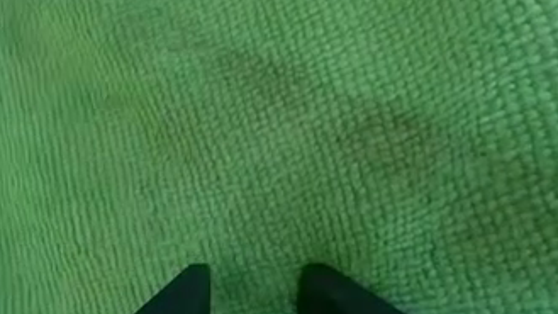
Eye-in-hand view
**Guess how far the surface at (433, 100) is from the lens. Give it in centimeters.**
10.4 cm

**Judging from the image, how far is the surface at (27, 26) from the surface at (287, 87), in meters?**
0.076 m

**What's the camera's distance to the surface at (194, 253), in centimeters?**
11.8 cm

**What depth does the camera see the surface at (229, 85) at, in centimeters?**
11.9 cm

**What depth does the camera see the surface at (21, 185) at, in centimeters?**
13.7 cm

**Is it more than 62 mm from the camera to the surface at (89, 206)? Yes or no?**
yes

